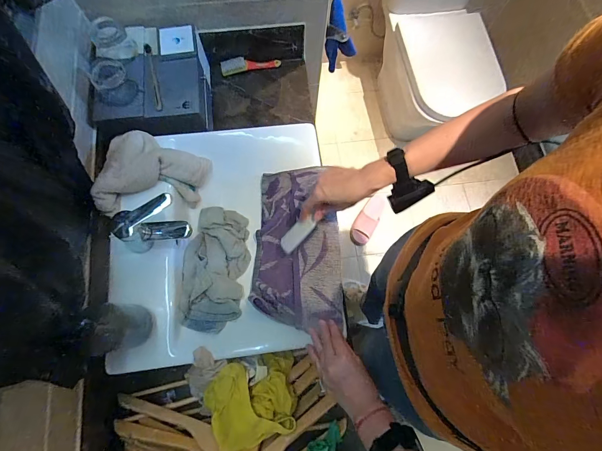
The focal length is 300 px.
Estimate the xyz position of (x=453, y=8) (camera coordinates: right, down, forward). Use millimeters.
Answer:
(609, -867, 1219)

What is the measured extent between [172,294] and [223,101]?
0.508 m

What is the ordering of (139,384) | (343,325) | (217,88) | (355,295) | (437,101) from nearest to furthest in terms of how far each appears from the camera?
1. (343,325)
2. (139,384)
3. (217,88)
4. (355,295)
5. (437,101)

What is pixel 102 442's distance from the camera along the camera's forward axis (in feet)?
1.789

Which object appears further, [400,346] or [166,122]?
[166,122]

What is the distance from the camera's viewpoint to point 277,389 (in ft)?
1.778

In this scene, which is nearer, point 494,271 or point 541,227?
point 541,227

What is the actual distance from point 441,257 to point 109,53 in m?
0.796

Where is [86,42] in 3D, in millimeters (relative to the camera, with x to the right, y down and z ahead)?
(-458, -393, 652)

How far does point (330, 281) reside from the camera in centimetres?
55.9

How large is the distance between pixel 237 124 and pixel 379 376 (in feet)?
2.153

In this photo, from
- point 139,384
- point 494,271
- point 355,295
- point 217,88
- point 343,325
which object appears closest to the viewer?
point 494,271

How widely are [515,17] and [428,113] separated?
62.3cm

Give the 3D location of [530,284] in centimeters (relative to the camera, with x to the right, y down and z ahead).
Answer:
(15.2, 3.9, 20.2)

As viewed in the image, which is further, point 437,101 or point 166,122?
point 437,101

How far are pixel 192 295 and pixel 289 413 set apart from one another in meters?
0.275

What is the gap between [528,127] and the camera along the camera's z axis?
1.303ft

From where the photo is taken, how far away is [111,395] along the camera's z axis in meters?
0.594

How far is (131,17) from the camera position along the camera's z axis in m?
0.742

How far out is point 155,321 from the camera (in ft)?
1.746

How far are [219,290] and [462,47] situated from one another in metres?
1.404

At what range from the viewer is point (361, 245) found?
1351mm

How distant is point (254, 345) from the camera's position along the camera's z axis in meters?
0.549
